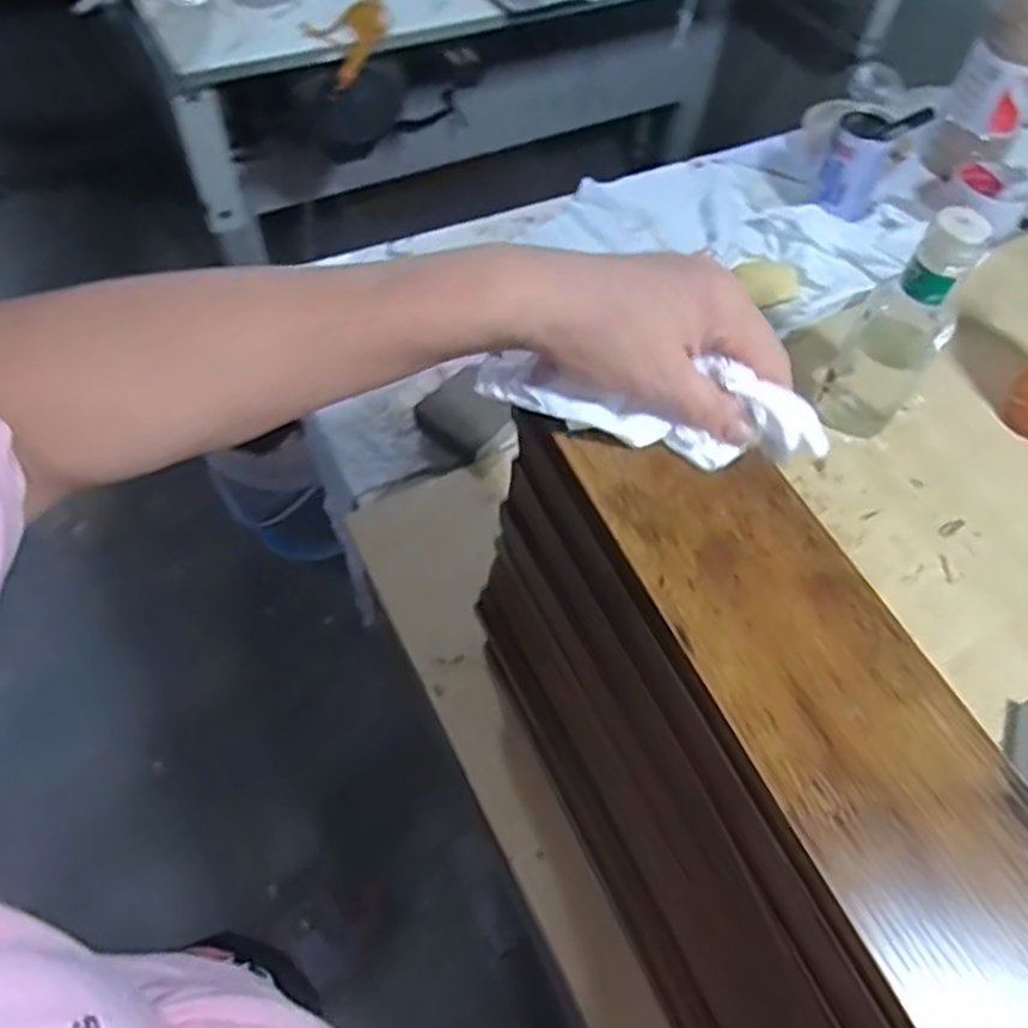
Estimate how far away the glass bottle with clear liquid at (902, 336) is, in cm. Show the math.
Endpoints: (975, 211), (839, 431)
True span ≈ 20.1 cm
Span in the image = sqrt((975 - 839)^2 + (431 - 211)^2) = 259 px
Focal length ≈ 800 px
Depth = focal length * true span / span in the image = 800 * 20.1 / 259 = 62.1 cm
